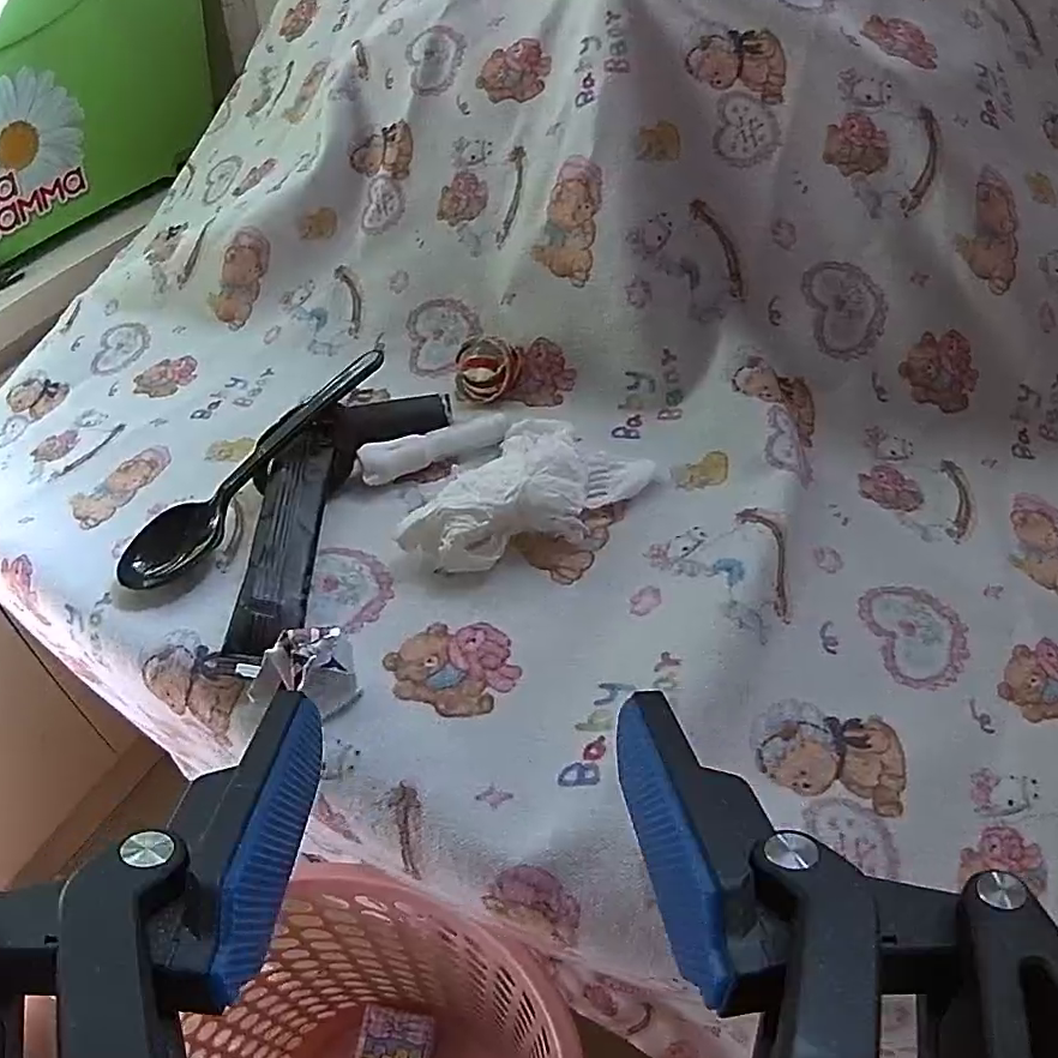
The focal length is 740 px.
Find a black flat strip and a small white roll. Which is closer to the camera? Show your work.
Black flat strip: pixel (280, 549), depth ≈ 20.7 cm
Small white roll: pixel (422, 449), depth ≈ 23.8 cm
Depths: 20.7 < 23.8
Closer: black flat strip
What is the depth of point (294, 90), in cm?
36.0
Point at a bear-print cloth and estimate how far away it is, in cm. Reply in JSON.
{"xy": [773, 215], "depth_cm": 23.5}
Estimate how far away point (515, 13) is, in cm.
26.2
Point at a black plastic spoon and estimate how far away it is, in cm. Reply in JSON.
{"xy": [185, 536], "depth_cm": 21.7}
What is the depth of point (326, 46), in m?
0.35
